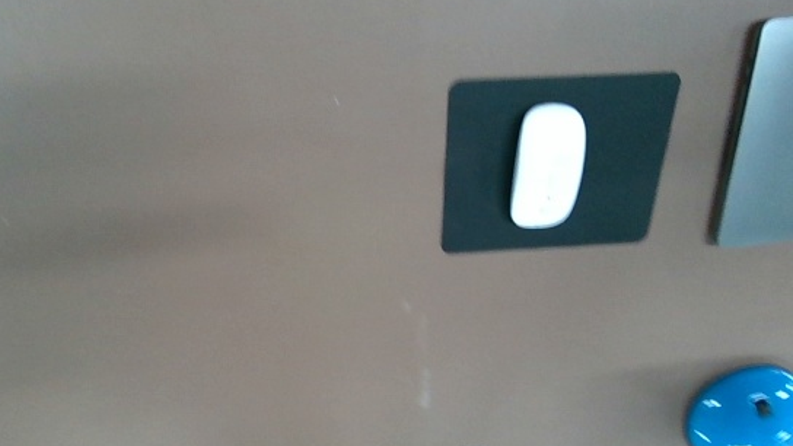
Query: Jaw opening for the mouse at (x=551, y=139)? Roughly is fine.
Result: about 64 millimetres
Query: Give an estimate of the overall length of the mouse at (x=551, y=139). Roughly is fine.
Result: about 114 millimetres
